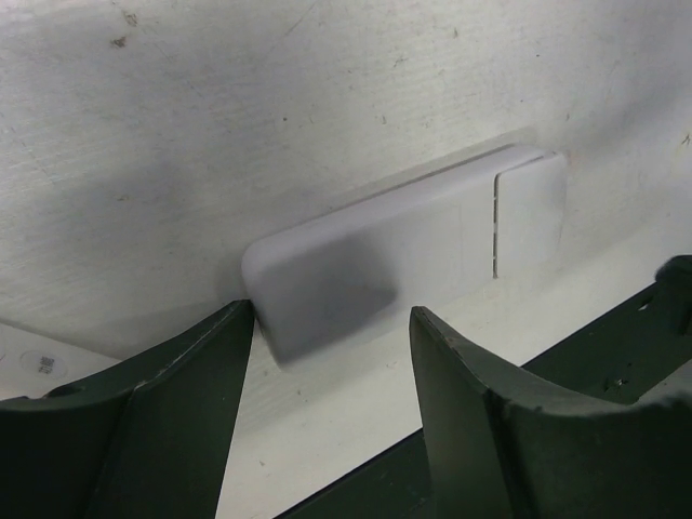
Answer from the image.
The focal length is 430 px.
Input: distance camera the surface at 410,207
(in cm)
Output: I'd estimate 15.2cm.
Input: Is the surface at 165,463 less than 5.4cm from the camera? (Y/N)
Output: N
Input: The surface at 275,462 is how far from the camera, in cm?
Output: About 19.6cm.
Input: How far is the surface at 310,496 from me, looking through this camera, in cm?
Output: 22.3cm or so.
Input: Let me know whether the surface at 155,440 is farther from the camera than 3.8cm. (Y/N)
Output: Y
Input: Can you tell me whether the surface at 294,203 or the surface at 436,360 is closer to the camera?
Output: The surface at 436,360 is nearer the lens.
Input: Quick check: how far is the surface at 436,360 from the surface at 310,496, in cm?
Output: Just about 15.8cm.
